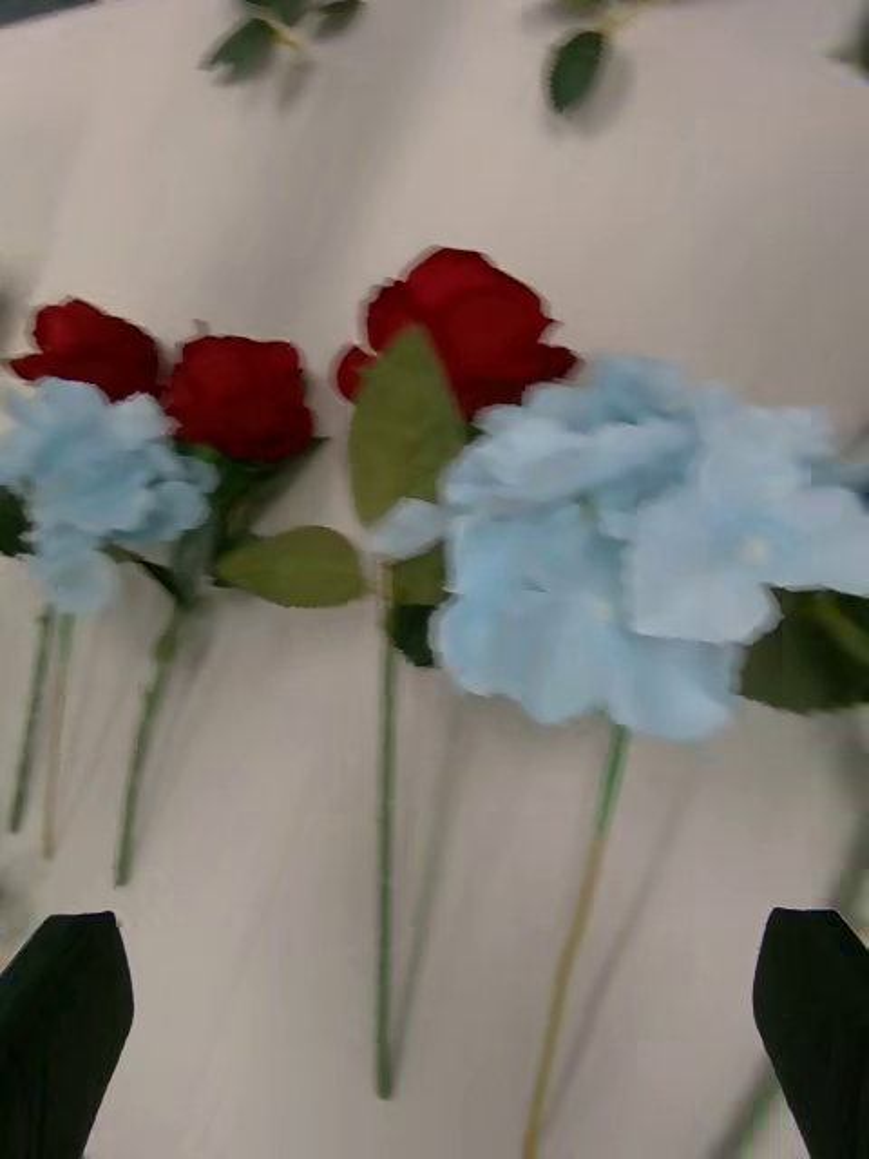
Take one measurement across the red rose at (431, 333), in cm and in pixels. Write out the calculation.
Real size ≈ 6.0 cm
Edges: (398, 281), (481, 409)
Size in the image = √((481 − 398)² + (409 − 281)²) = 153 px
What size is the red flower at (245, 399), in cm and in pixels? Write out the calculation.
Real size ≈ 7.4 cm
Edges: (165, 399), (305, 399)
Size in the image = 305 − 165 = 140 px
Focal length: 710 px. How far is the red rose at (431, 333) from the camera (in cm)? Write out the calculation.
Distance from the camera = focal length × real size / size in the image = 710 × 6.0 / 153 = 27.8 cm
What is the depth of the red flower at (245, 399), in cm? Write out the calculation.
Distance from the camera = focal length × real size / size in the image = 710 × 7.4 / 140 = 37.5 cm
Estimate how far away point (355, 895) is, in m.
0.320
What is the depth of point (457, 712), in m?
0.310
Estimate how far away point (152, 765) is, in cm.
40.2
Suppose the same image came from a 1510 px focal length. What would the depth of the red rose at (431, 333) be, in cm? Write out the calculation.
Distance from the camera = focal length × real size / size in the image = 1510 × 6.0 / 153 = 59.2 cm
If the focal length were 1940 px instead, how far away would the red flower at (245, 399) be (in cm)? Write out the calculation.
Distance from the camera = focal length × real size / size in the image = 1940 × 7.4 / 140 = 102.5 cm
